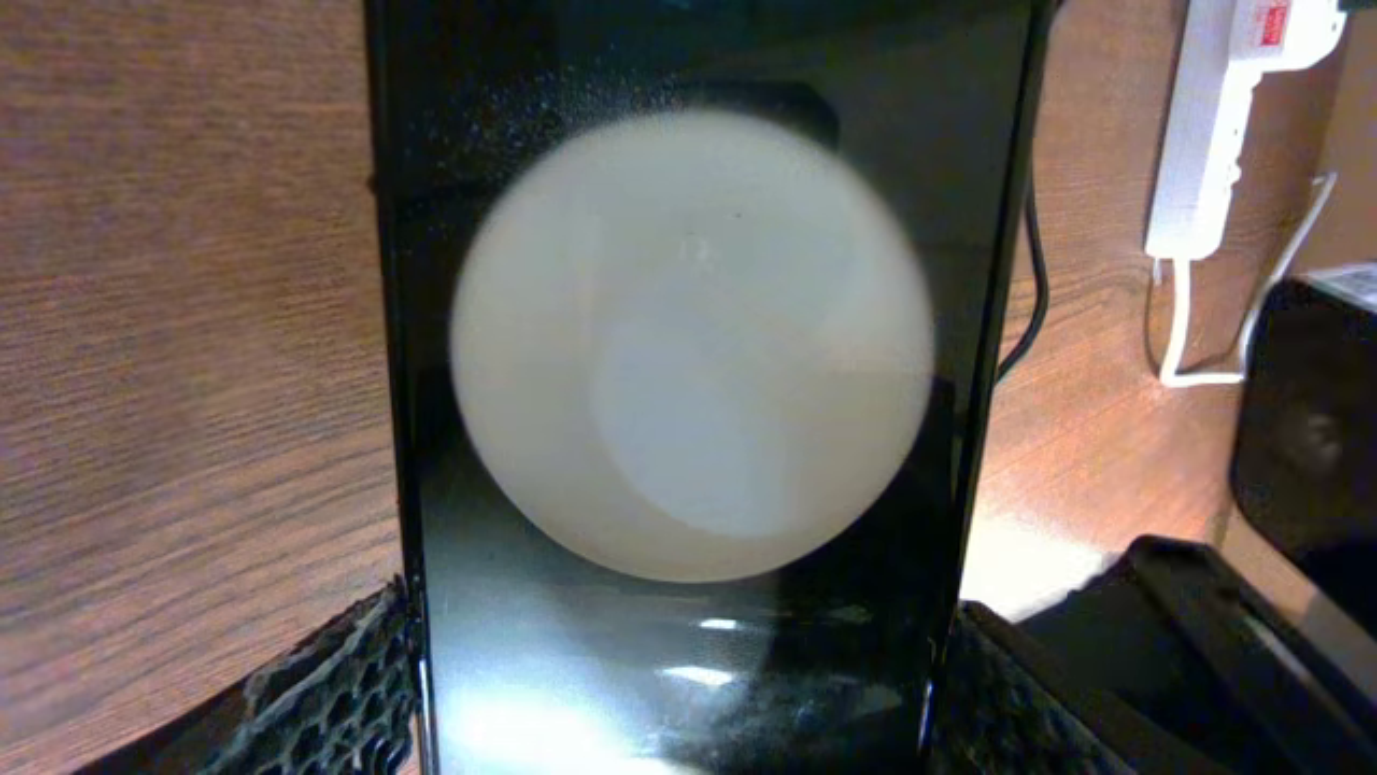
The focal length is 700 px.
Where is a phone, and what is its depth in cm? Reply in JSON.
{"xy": [689, 659], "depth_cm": 9.7}
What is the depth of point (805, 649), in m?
0.096
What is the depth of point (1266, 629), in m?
0.110
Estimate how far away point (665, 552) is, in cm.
9.2
